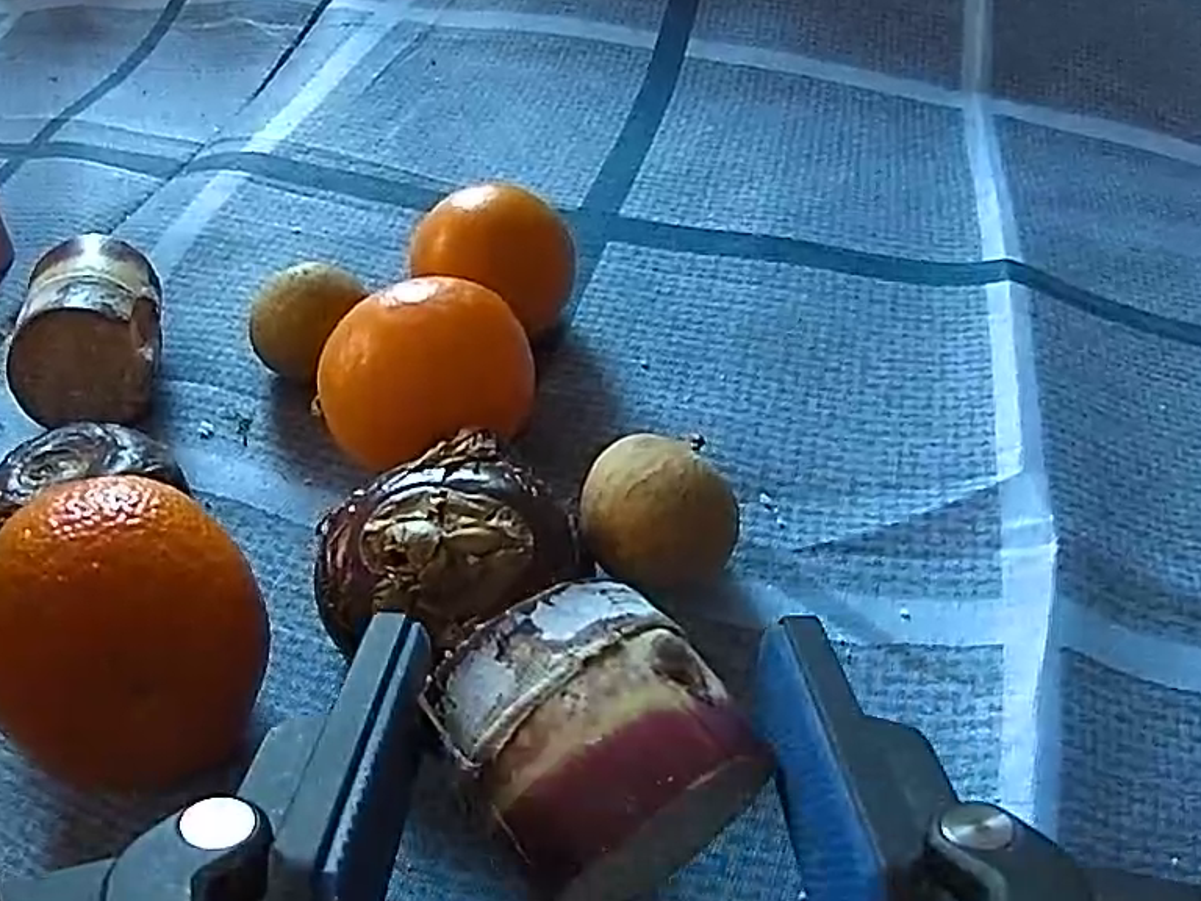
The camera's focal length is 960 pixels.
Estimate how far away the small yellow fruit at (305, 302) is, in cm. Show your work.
True size ≈ 2.5 cm
Opposite edges: (267, 365), (329, 264)
Apparent size = sqrt((329 - 267)^2 + (365 - 264)^2) = 119 px
Distance = focal length * true size / apparent size = 960 * 2.5 / 119 = 20.2 cm
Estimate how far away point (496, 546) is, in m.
0.14
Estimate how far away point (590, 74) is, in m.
0.30
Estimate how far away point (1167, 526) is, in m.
0.17
